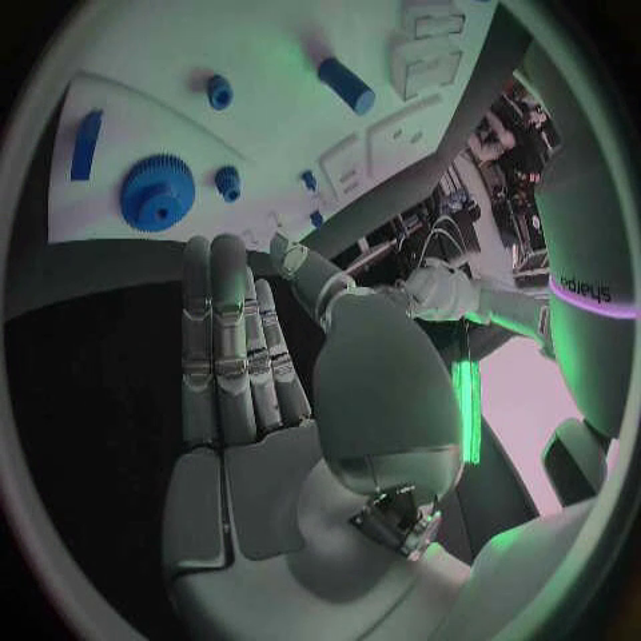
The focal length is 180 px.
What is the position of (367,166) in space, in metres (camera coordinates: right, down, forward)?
(0.079, -0.187, 0.228)

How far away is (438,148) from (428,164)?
0.055m

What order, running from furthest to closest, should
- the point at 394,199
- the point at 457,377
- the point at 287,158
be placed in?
the point at 457,377, the point at 394,199, the point at 287,158

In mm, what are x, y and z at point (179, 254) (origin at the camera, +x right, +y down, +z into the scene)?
(-184, -71, 195)

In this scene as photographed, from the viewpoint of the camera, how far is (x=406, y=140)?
19.3 cm

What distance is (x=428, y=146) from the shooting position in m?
0.224

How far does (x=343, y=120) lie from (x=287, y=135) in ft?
0.200

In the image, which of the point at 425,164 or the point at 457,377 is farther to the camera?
the point at 457,377

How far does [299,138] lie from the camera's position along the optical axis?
13.7cm

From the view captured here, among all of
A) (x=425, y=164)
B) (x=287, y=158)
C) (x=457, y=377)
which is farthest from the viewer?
(x=457, y=377)

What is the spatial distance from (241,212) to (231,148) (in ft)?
0.286

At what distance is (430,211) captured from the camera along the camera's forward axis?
64.8 cm

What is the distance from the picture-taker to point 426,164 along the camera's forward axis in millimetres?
302

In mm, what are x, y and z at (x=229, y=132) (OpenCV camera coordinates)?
(-64, -111, 96)

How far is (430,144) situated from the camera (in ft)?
0.728

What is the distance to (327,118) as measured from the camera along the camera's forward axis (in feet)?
0.415

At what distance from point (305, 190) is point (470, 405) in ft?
2.824

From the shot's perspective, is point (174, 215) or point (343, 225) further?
point (343, 225)

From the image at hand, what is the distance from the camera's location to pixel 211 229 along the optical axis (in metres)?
0.188

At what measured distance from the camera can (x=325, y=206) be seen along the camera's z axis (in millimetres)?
298

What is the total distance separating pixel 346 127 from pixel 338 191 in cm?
11.0

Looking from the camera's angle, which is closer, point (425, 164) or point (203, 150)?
point (203, 150)

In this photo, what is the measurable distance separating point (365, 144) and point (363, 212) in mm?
259
